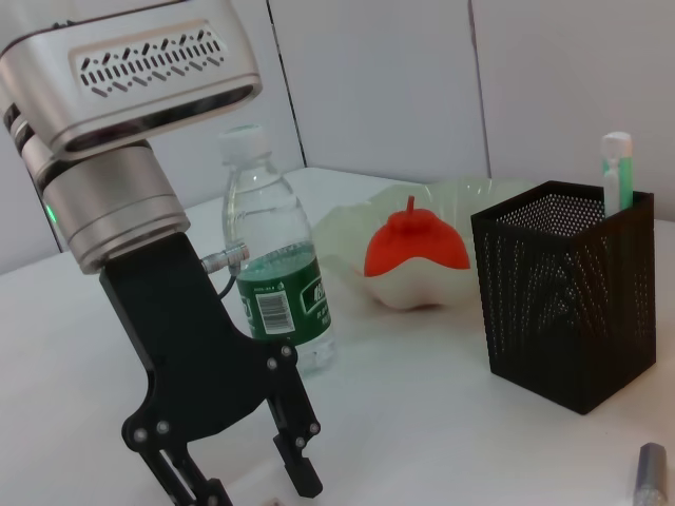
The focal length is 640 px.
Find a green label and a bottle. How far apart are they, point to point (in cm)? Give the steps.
Green label: at (285, 306), depth ≈ 43.3 cm
Bottle: at (280, 285), depth ≈ 42.8 cm
Gap in the image plane ≈ 1.5 cm
Depth gap = 43.3 − 42.8 = 0.5 cm
Straight-line distance = √(gap in the image plane² + depth gap²) = √(1.5² + 0.5²) = 1.6 cm
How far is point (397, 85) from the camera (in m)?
0.831
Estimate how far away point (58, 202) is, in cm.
26.4
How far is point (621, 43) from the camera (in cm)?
57.8
